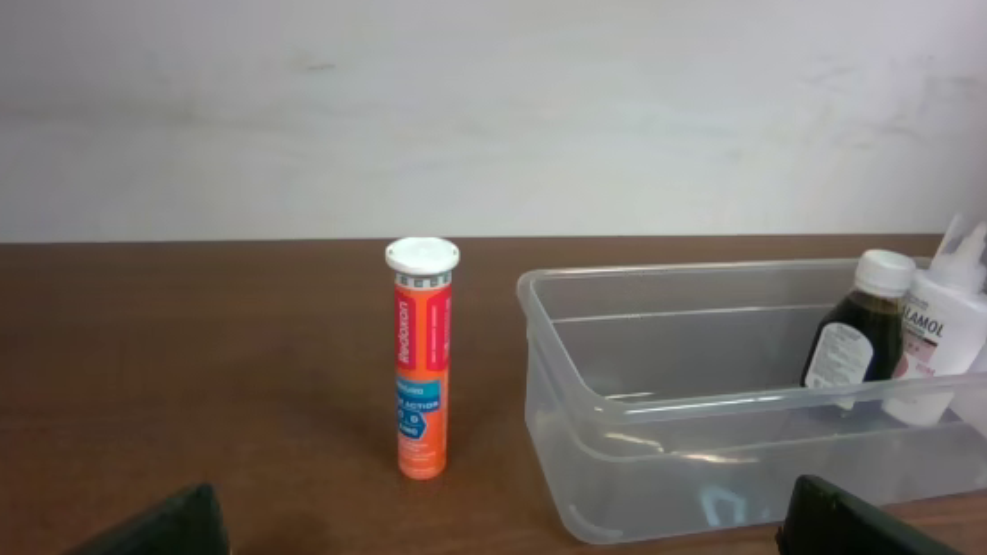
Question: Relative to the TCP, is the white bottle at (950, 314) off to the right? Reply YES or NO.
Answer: YES

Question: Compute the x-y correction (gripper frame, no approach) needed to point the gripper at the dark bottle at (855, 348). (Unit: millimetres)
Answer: You'd move 221 millimetres right and 114 millimetres down.

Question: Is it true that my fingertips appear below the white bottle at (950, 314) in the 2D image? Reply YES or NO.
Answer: YES.

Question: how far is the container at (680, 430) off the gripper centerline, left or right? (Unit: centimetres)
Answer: From here, 7.7 centimetres right.

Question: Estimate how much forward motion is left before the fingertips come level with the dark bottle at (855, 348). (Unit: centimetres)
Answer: 24.9 centimetres more.

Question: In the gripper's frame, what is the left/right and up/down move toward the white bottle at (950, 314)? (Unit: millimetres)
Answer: It's 277 millimetres right and 92 millimetres down.

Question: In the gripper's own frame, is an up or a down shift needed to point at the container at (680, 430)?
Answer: Shift down.

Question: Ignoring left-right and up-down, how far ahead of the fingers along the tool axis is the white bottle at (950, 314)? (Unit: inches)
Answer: 9.9 inches or so.

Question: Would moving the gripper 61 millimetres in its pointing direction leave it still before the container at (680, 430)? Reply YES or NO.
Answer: YES

